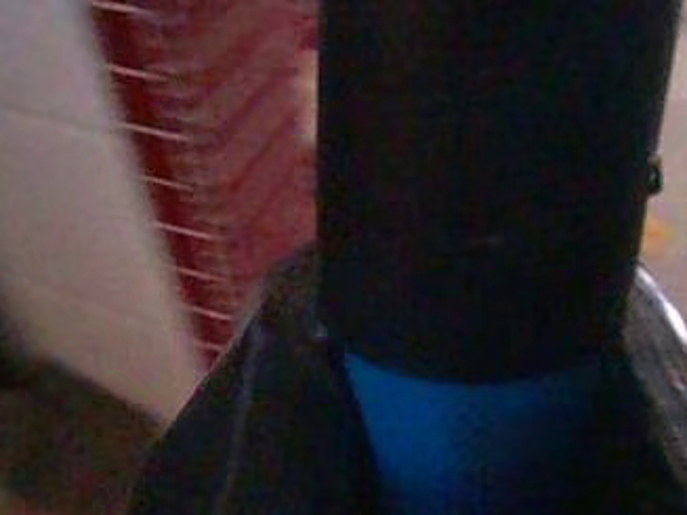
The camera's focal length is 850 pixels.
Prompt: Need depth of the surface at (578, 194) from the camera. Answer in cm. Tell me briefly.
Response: Around 5.8 centimetres.

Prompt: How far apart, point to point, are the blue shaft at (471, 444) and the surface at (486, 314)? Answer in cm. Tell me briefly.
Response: Somewhere around 1.1 centimetres.

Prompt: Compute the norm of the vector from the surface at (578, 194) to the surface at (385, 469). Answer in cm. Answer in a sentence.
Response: I get 2.7 centimetres.

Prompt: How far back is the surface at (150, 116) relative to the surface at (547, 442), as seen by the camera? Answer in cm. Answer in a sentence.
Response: It's 53.7 centimetres deeper.

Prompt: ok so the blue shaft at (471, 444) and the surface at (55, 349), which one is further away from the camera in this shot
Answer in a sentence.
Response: The surface at (55, 349), it's more distant.

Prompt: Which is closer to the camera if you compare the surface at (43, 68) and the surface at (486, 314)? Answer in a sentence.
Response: Pretty sure it's the surface at (486, 314).

